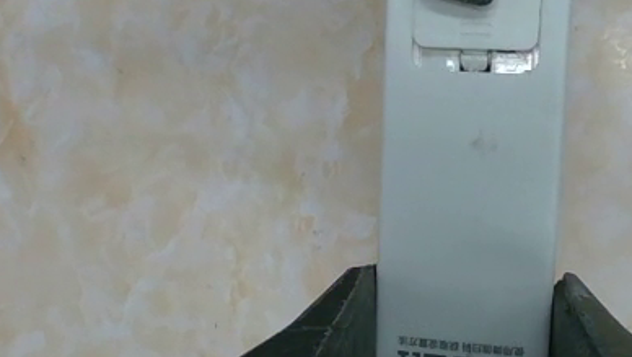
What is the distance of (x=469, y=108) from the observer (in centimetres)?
13.2

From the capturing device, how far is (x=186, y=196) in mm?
367

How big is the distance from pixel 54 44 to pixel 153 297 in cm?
14.9

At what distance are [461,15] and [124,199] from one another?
28.3cm

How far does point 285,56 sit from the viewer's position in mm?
355

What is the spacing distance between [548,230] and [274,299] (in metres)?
0.226

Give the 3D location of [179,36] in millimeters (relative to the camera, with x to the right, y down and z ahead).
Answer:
(-66, -72, 381)

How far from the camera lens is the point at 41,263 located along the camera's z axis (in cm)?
39.6

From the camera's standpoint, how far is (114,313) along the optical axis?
0.374 meters

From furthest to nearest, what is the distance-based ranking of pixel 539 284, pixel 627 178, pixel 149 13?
pixel 149 13 → pixel 627 178 → pixel 539 284

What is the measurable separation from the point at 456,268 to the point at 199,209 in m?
0.243

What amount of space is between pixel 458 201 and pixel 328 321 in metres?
0.038

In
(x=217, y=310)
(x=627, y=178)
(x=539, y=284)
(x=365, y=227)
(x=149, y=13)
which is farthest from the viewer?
(x=149, y=13)

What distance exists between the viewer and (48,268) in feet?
1.292

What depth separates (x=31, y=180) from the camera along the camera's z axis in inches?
15.97

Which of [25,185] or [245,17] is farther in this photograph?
[25,185]

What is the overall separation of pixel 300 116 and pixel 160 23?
0.095 metres

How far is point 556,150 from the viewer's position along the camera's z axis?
128 mm

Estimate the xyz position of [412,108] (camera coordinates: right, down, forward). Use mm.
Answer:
(19, -13, 136)

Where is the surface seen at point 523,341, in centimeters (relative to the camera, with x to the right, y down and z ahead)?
(3.9, 3.1, 12.9)

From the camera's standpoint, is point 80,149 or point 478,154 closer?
point 478,154

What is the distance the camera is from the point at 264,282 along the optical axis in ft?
1.127

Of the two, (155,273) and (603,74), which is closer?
(603,74)
